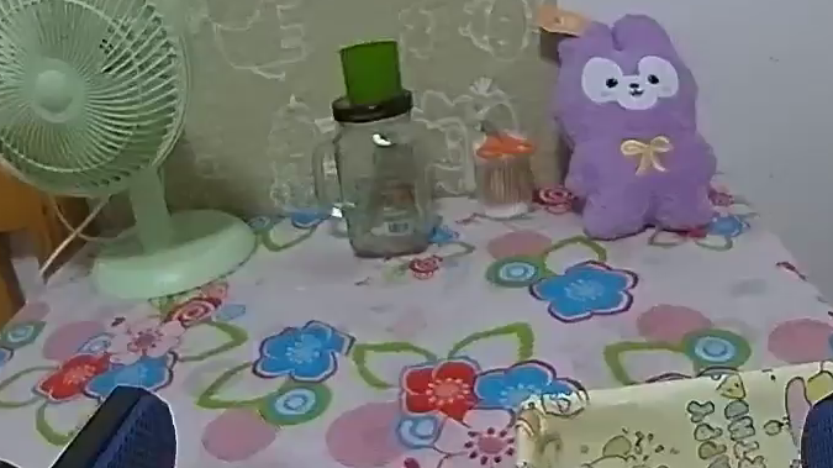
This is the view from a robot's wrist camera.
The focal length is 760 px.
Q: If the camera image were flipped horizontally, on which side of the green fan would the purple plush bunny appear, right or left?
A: Left
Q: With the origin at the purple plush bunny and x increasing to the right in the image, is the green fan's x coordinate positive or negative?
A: Negative
